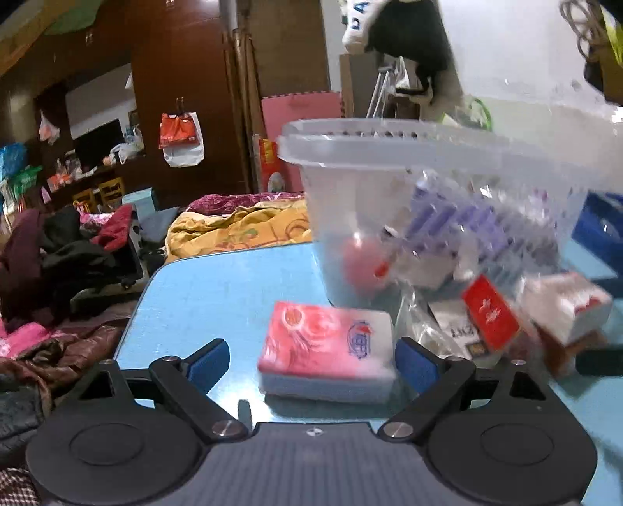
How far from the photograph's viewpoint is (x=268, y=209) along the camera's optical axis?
106.1 centimetres

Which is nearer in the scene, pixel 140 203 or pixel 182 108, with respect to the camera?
pixel 182 108

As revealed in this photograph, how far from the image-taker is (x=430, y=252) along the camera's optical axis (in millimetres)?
174

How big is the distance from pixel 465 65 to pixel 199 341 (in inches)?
52.09

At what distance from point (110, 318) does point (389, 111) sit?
1738mm

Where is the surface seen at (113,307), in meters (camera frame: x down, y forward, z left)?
(0.093, 0.732, 0.607)

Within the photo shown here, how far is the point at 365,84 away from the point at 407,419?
106.86 inches

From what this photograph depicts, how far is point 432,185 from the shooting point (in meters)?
0.147

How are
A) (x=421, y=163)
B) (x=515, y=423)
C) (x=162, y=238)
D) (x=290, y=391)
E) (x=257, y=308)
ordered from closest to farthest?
(x=515, y=423) < (x=421, y=163) < (x=290, y=391) < (x=257, y=308) < (x=162, y=238)

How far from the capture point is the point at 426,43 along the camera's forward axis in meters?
0.866

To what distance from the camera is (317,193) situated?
0.547 ft

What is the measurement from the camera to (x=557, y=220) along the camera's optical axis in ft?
0.580

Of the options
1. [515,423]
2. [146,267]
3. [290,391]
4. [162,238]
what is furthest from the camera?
[162,238]

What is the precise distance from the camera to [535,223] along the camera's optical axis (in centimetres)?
17.6

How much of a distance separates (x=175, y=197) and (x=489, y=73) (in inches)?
89.57

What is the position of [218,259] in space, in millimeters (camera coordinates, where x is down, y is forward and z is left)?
(-19, 298, 99)

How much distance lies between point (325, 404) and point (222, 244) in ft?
2.518

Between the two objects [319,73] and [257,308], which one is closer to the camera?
[257,308]

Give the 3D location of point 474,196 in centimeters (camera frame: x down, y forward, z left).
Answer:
(-5.0, 15.5, -10.1)

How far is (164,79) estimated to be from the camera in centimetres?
161.5

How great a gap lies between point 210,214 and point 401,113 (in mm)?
1196

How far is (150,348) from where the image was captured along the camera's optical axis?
193 millimetres
